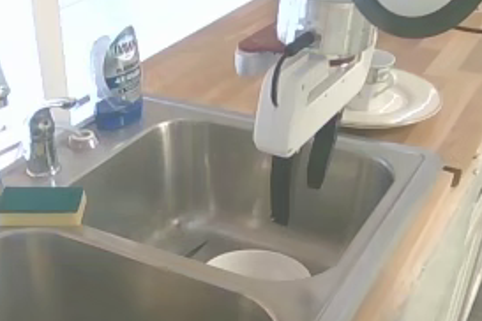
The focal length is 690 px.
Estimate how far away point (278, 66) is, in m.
0.57
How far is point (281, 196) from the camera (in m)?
0.69
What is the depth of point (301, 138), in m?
0.62
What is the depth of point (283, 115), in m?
0.59
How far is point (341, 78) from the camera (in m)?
0.67
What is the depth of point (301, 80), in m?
0.58
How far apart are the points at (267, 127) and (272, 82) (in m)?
0.04
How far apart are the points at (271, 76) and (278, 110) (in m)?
0.03
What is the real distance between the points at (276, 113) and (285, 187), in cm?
10.3
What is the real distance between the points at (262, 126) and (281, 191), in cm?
9.7
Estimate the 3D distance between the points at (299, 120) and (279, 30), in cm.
9.0
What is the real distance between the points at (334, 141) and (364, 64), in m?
0.08
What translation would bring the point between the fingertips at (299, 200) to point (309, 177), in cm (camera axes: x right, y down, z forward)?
1.7, -2.7, 2.7
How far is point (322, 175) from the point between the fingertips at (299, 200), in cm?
4.3
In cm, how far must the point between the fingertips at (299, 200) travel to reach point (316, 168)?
4.5
